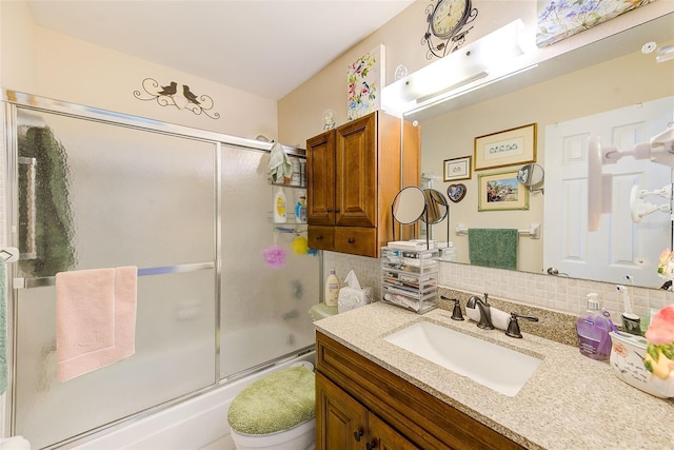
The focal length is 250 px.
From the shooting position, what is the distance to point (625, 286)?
79 cm

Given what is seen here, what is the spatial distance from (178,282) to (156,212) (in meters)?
0.43

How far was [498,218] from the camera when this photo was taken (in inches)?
41.8

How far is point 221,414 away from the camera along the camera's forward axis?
1.55m

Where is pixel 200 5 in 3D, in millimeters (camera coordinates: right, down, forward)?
(-746, -1199, 1371)

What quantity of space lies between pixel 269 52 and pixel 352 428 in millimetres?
2170

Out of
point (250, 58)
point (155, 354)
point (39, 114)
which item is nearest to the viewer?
point (39, 114)

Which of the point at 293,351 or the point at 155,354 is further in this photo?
the point at 293,351

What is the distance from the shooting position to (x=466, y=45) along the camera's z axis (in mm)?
1138

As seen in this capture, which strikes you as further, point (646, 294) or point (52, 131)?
point (52, 131)

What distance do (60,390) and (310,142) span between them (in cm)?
183

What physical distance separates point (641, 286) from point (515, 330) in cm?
38

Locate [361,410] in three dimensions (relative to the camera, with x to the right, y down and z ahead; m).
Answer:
(0.08, 0.62, 0.84)

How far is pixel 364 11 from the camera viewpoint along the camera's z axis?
4.61ft

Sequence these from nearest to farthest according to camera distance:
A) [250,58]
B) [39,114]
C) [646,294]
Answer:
[646,294] → [39,114] → [250,58]

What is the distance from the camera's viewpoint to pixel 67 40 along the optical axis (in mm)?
1591

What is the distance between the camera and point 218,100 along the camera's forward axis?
2164mm

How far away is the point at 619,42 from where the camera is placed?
82 centimetres

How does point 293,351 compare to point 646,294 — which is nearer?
point 646,294

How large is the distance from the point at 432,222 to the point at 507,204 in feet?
1.09

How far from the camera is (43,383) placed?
116 centimetres

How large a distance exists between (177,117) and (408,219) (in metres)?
1.96

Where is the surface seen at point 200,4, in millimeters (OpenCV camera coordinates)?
(-743, -1198, 1364)
